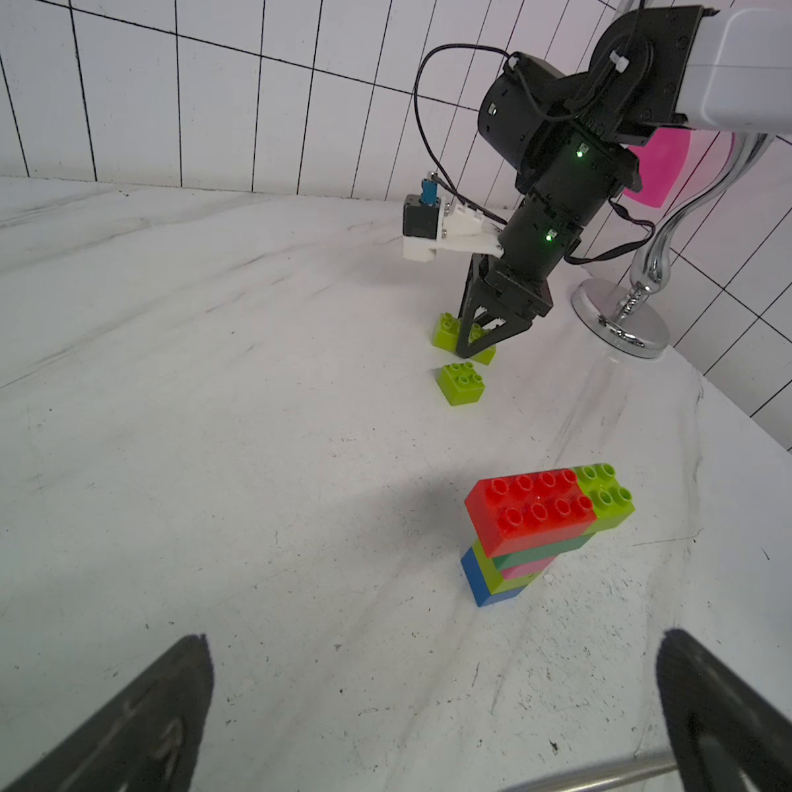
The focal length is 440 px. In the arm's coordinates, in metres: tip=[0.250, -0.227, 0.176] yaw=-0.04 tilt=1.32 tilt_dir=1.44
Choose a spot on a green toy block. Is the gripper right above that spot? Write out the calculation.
Green toy block: at (461, 383)
Where the gripper would land: (298, 787)
Gap right in the picture ≈ 0.084 m
Gap up in the picture ≈ 0.259 m
Picture right, in the arm's axes = (cos(yaw), sin(yaw)) = (cos(-0.04), sin(-0.04)) = (0.999, -0.040)
Picture up, in the arm's axes = (-sin(yaw), cos(yaw)) = (0.040, 0.999)
Move = gap right × picture right + gap up × picture up = 0.084 × (0.999, -0.040) + 0.259 × (0.040, 0.999) = (0.094, 0.255) m
Target = tip + move = (0.250, -0.227) + (0.094, 0.255) = (0.344, 0.028) m
Length of the move = √(0.094² + 0.255²) = 0.272 m
Lined up (within 0.02 m)? 0.272 ≥ 0.02, so no
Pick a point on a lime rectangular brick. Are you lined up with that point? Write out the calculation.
Lime rectangular brick: at (610, 496)
Where the gripper would land: (298, 787)
Gap right in the picture ≈ 0.137 m
Gap up in the picture ≈ 0.117 m
Picture right, in the arm's axes = (cos(yaw), sin(yaw)) = (cos(-0.04), sin(-0.04)) = (0.999, -0.040)
Picture up, in the arm's axes = (-sin(yaw), cos(yaw)) = (0.040, 0.999)
Move = gap right × picture right + gap up × picture up = 0.137 × (0.999, -0.040) + 0.117 × (0.040, 0.999) = (0.142, 0.111) m
Target = tip + move = (0.250, -0.227) + (0.142, 0.111) = (0.392, -0.116) m
Length of the move = √(0.142² + 0.111²) = 0.180 m
Lined up (within 0.02 m)? 0.180 ≥ 0.02, so no
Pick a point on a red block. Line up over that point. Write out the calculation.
Red block: at (530, 509)
Where the gripper would land: (298, 787)
Gap right in the picture ≈ 0.083 m
Gap up in the picture ≈ 0.096 m
Picture right, in the arm's axes = (cos(yaw), sin(yaw)) = (cos(-0.04), sin(-0.04)) = (0.999, -0.040)
Picture up, in the arm's axes = (-sin(yaw), cos(yaw)) = (0.040, 0.999)
Move = gap right × picture right + gap up × picture up = 0.083 × (0.999, -0.040) + 0.096 × (0.040, 0.999) = (0.087, 0.093) m
Target = tip + move = (0.250, -0.227) + (0.087, 0.093) = (0.337, -0.134) m
Length of the move = √(0.087² + 0.093²) = 0.127 m
Lined up already (within 0.02 m)? 0.127 ≥ 0.02, so no
